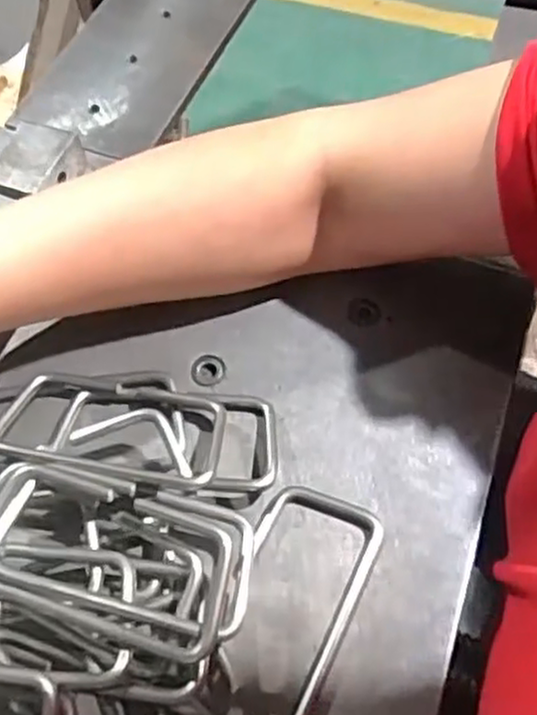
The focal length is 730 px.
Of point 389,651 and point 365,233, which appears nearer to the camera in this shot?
point 389,651

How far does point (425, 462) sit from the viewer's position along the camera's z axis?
0.35 meters

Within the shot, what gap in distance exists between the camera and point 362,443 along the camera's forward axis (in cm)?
35.3

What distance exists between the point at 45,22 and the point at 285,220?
3.792 ft

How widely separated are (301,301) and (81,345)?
118 mm

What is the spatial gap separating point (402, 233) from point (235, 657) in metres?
0.20

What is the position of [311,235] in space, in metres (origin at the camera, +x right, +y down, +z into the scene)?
(0.021, -0.061, 0.356)

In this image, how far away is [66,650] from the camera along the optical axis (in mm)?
306

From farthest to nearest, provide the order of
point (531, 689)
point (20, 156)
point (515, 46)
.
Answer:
point (515, 46)
point (20, 156)
point (531, 689)

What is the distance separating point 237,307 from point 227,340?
18mm

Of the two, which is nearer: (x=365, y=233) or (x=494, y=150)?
(x=494, y=150)

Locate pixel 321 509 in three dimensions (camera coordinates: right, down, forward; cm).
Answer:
(2.4, 6.8, 33.8)

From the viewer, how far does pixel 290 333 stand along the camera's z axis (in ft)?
1.25

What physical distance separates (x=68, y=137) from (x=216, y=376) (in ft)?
0.56

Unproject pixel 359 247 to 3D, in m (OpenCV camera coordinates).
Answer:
(0.045, -0.055, 0.355)

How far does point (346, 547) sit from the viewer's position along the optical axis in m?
0.33

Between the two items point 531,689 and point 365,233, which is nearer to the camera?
point 531,689

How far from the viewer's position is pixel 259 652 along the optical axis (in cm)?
31.5

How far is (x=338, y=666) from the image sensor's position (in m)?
0.31

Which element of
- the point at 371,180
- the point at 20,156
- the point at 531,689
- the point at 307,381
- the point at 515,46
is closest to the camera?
the point at 531,689

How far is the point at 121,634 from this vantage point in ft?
0.95

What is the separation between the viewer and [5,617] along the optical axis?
311 mm

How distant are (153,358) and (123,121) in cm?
17.4
